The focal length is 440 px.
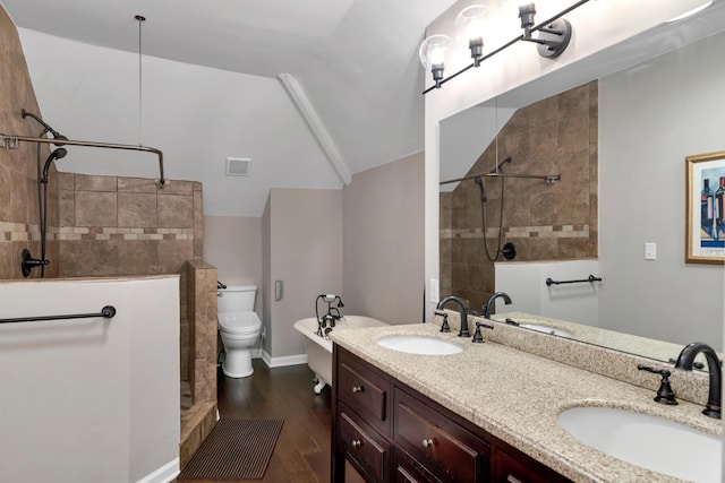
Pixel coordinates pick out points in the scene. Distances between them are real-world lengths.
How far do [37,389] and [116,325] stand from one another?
40 centimetres

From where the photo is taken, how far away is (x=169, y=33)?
2811mm

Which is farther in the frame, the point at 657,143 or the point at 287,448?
the point at 287,448

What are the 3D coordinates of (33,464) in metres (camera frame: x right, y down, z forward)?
(-1.48, 1.01, 1.99)

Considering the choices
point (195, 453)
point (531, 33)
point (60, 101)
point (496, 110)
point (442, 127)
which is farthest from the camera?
point (60, 101)

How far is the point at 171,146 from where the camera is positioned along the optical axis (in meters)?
3.82

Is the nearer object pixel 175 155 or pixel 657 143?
pixel 657 143

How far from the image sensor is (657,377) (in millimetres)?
1173

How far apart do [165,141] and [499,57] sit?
9.73 feet

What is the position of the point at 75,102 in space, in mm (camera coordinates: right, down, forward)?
(-2117, -1027, 3254)

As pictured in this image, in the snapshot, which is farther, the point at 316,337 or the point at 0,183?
the point at 316,337

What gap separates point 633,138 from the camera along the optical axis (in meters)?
1.33

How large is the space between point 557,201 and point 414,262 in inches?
73.0

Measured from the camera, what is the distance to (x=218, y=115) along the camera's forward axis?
3.75 meters

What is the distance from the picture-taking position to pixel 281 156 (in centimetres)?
427

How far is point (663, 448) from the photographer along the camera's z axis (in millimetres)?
1026

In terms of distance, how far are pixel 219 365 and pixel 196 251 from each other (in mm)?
1193

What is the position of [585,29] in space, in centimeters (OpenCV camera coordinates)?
(74, -70, 146)

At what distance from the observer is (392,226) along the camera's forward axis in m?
3.69

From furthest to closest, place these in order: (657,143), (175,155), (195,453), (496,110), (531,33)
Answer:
(175,155)
(195,453)
(496,110)
(531,33)
(657,143)

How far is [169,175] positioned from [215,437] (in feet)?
7.79

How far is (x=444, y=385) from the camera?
4.06 ft

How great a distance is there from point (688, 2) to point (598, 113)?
1.17 feet
